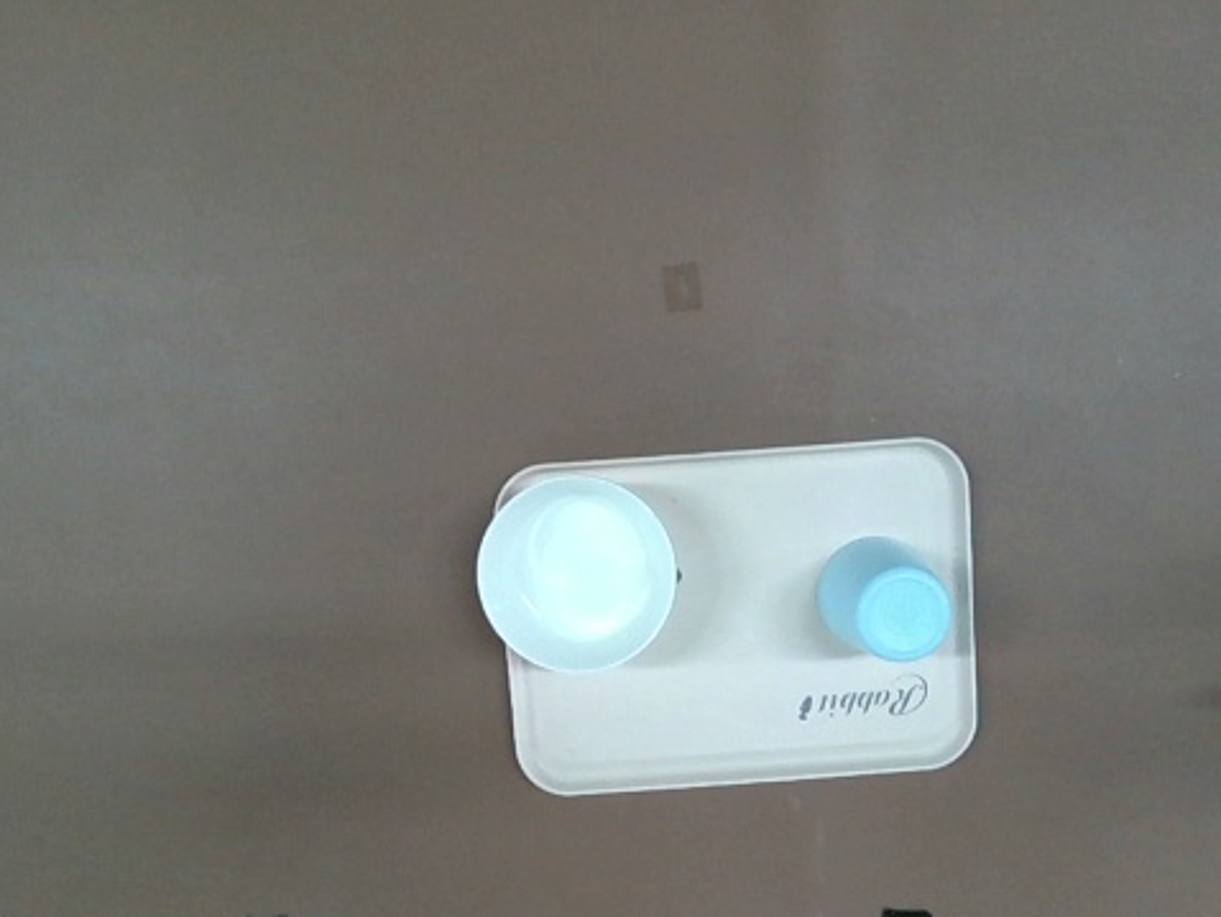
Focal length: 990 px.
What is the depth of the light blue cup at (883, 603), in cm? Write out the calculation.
Physical span ≈ 6.3 cm
Edge pixels: (846, 641), (924, 563)
Apparent span = √((924 − 846)² + (641 − 563)²) = 110 px
Depth = focal length × physical span / apparent span = 990 × 6.3 / 110 = 56.7 cm
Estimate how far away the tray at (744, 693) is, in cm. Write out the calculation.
Physical span ≈ 21.9 cm
Edge pixels: (729, 454), (752, 783)
Apparent span = √((752 − 729)² + (783 − 454)²) = 330 px
Depth = focal length × physical span / apparent span = 990 × 21.9 / 330 = 65.7 cm
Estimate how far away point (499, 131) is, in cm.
61.7
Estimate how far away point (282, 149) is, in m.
0.618
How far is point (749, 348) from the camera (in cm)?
63.3
